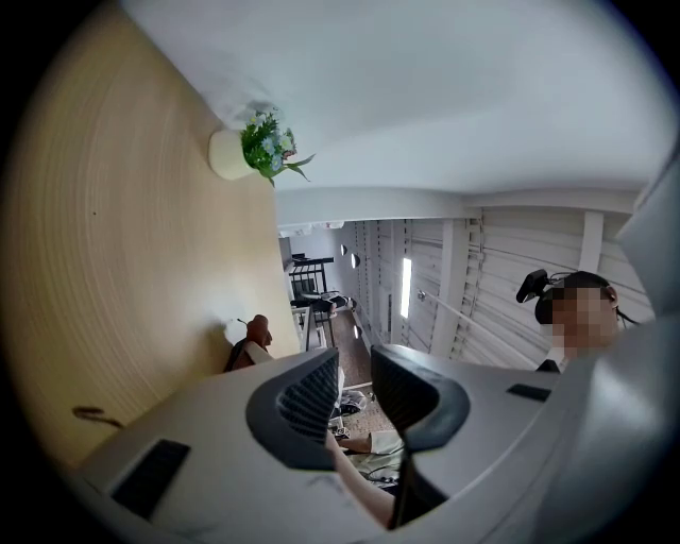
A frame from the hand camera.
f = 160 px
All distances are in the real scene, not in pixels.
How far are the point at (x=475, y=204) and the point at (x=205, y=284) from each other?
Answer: Roughly 202.2 centimeters in a straight line.
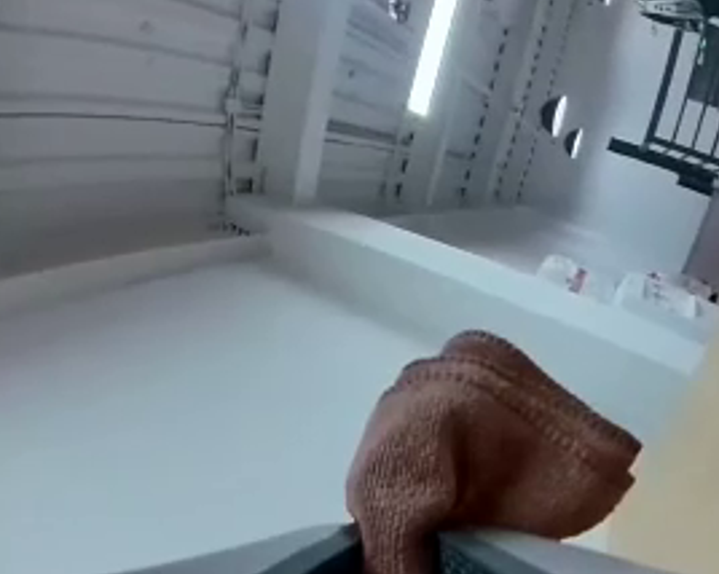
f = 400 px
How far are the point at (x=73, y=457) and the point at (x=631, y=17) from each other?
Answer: Roughly 641.3 centimeters in a straight line.
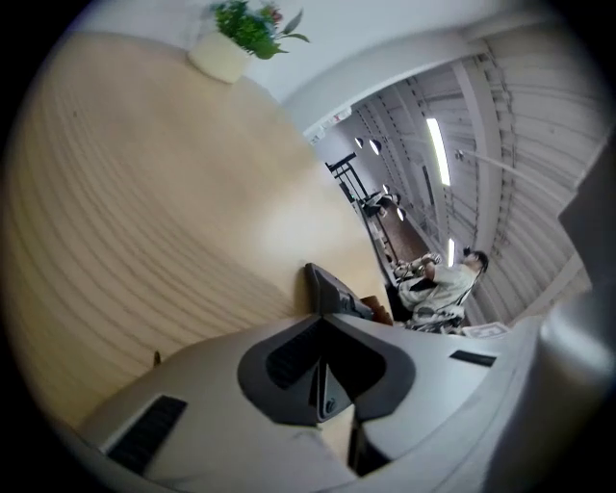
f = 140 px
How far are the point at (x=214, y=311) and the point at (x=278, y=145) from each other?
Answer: Roughly 30.4 centimeters in a straight line.
